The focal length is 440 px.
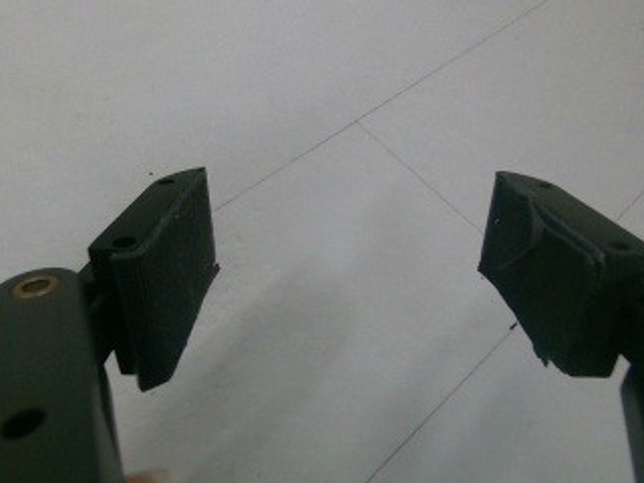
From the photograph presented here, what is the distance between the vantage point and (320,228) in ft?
0.482

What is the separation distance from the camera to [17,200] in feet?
0.477

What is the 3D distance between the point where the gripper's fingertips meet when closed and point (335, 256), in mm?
36

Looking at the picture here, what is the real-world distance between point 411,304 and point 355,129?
72 mm

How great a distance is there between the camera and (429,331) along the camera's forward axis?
5.21 inches

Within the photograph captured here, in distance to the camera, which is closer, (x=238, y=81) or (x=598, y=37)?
(x=238, y=81)

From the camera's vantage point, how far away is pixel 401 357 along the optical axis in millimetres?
128

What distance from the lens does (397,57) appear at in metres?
0.188

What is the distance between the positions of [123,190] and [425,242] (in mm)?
105

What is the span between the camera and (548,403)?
0.124 m

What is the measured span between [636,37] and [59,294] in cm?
25.4

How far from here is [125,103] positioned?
0.168 m

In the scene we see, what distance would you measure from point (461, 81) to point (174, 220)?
0.145 m

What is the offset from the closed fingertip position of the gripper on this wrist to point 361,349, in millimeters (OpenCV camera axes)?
(7, 36, 21)

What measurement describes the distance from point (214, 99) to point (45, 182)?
6.8cm

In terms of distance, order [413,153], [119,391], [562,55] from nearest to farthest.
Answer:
1. [119,391]
2. [413,153]
3. [562,55]

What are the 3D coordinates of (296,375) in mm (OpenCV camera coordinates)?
(-7, 38, 124)

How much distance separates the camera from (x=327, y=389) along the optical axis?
123 millimetres

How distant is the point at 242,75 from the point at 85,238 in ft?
0.291

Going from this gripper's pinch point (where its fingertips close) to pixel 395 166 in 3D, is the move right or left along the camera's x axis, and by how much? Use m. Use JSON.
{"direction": "right", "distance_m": 0.023}

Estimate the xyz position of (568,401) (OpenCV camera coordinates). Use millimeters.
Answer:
(71, 46, 125)

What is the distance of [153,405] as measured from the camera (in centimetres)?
11.8

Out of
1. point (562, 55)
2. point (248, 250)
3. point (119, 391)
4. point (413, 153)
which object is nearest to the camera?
point (119, 391)

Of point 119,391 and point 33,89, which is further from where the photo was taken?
point 33,89

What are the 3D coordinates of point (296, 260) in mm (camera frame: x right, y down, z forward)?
(-8, 6, 141)

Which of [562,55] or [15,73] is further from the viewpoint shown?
[562,55]

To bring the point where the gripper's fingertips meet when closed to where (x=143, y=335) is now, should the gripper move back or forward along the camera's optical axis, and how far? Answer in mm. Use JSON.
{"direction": "back", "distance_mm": 27}
